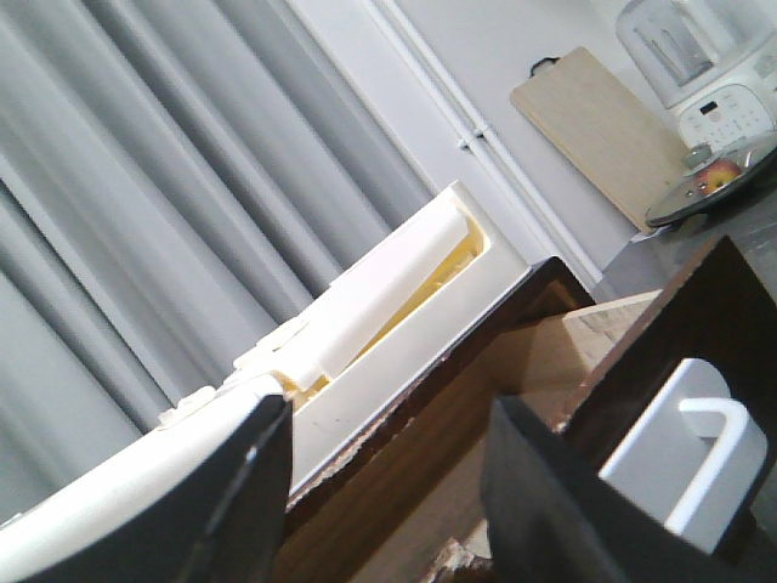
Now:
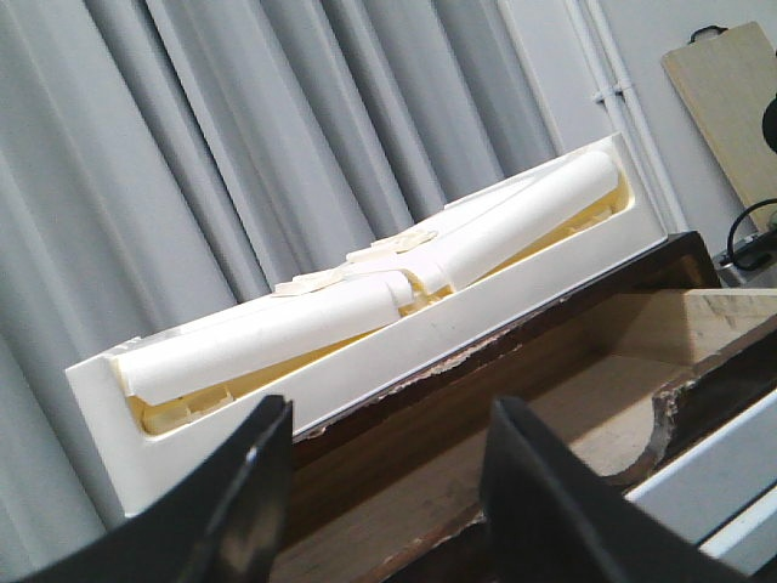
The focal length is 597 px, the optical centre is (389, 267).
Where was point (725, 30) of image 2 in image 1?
[558, 60]
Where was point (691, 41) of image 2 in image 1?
[531, 76]
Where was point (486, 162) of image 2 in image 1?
[374, 226]
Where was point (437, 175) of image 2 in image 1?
[330, 250]
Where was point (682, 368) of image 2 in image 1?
[585, 391]
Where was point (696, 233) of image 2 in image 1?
[557, 259]
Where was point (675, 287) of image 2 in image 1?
[555, 313]
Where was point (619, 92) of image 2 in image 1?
[480, 135]
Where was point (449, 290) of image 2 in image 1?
[326, 380]
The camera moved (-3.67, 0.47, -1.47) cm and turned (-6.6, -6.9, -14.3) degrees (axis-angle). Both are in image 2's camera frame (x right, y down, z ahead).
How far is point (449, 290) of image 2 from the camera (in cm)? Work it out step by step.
Same point in image 1: (326, 380)
Lens distortion: small
Corrected for the turn = (326, 380) rotated by (6.6, 6.9, 14.3) degrees = (381, 300)
Shift in x = 381 - 449 = -68 px
Pixels from centre = 381 - 389 = -8 px
Depth = (focal length × move right - pixels from centre × move ahead) / shift = (597 × (-3.67) - (-8) × (-1.47)) / (-68) = (-2190.99 - 11.76) / (-68) = -2202.75 / (-68) = 32.4 cm
